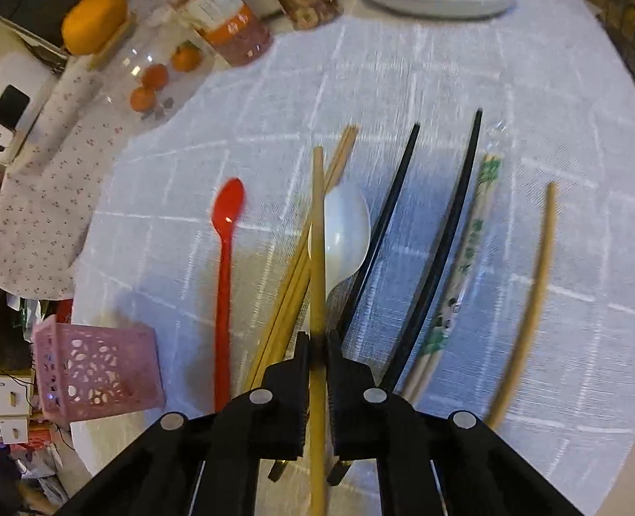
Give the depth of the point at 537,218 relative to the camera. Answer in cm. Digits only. 12.3
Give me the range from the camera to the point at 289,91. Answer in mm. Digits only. 207
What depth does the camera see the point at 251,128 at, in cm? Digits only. 21.3
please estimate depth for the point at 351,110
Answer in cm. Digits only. 18.1
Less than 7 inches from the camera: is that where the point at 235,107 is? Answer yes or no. no
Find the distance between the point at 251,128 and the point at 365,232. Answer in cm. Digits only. 13.7
